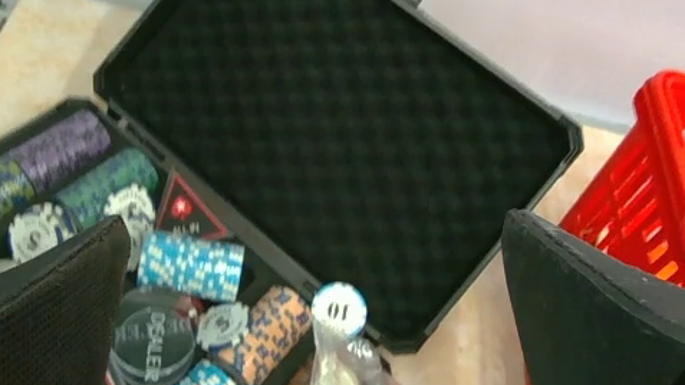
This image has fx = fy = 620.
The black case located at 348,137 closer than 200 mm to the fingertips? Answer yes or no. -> no
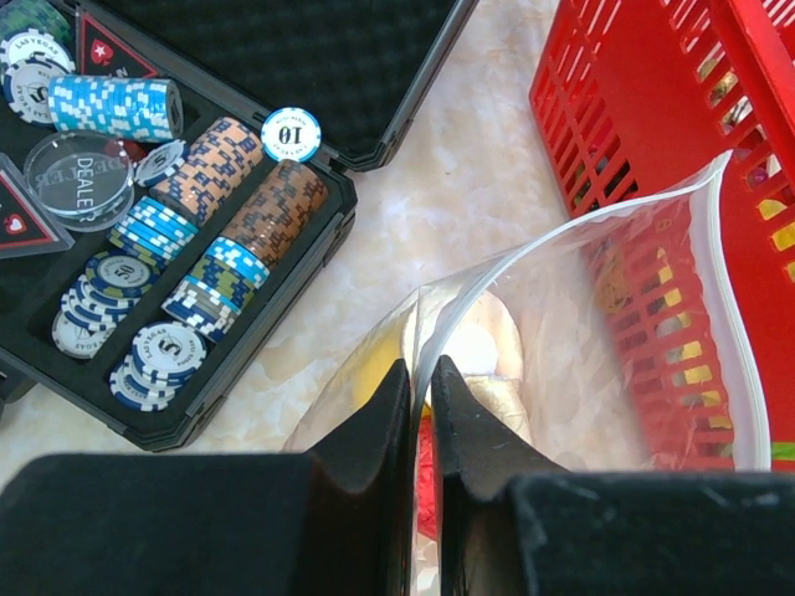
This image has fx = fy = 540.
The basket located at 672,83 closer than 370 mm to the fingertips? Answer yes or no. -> yes
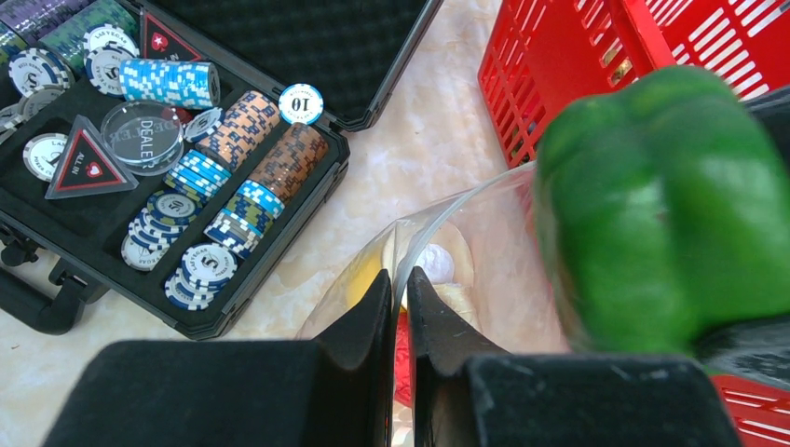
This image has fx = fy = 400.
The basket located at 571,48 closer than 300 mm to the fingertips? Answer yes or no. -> yes
